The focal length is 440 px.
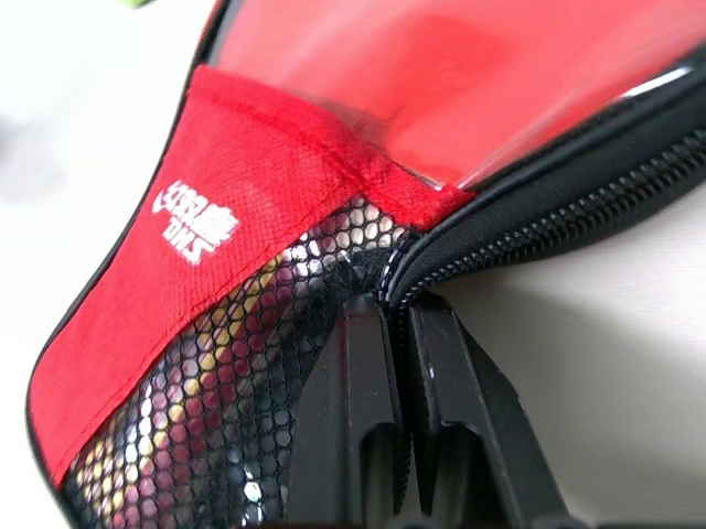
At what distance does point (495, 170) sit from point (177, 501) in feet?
0.335

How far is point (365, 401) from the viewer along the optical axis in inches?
2.48

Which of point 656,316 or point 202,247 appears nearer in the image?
point 656,316

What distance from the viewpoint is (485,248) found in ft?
0.255

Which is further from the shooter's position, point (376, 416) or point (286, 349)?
point (286, 349)

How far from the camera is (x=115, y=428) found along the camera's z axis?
0.114 metres

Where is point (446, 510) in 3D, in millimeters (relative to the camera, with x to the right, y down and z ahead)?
(15, 36, 63)

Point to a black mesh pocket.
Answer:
(222,409)

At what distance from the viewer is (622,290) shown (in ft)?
0.278

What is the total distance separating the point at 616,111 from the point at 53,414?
16.2 centimetres

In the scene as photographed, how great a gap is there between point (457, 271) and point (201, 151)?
0.081 metres

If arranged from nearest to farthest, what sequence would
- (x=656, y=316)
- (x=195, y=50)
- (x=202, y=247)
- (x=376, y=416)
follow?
(x=376, y=416) < (x=656, y=316) < (x=202, y=247) < (x=195, y=50)

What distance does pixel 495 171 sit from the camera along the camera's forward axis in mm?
82

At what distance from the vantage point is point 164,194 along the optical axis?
12.7 centimetres

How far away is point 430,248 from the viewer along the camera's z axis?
0.269 feet

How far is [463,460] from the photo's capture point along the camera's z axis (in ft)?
0.203

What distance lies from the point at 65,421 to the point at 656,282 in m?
0.154

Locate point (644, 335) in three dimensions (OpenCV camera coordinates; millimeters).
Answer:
(57, 14, 82)
